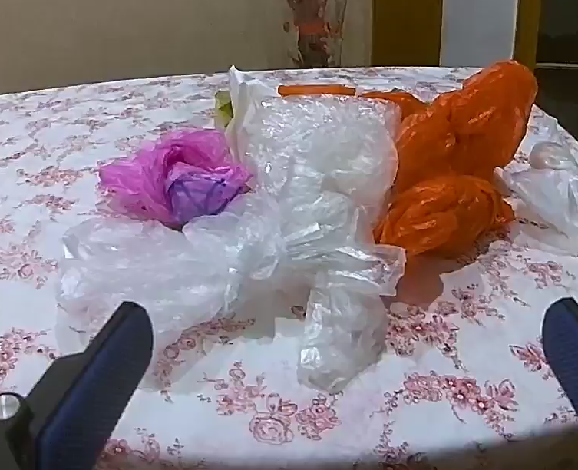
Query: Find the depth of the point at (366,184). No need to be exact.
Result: 11 inches.
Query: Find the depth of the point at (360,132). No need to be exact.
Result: 12 inches.
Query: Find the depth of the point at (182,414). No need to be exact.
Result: 9 inches.
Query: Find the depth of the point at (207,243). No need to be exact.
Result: 11 inches.
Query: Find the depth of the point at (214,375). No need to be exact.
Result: 9 inches.
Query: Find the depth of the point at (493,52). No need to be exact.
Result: 40 inches.
